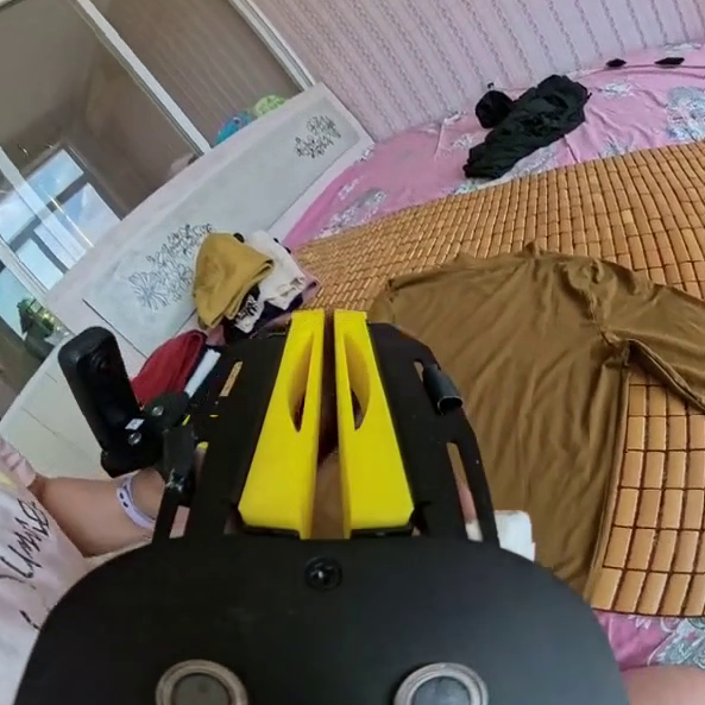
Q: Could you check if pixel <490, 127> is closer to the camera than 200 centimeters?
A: Yes.
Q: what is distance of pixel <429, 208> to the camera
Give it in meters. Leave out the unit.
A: 0.784
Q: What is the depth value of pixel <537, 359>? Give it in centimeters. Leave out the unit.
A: 37.6
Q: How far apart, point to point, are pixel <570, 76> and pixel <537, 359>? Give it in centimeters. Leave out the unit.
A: 130.6
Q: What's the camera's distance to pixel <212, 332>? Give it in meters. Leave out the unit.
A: 0.853
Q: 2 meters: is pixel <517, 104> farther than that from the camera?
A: No.
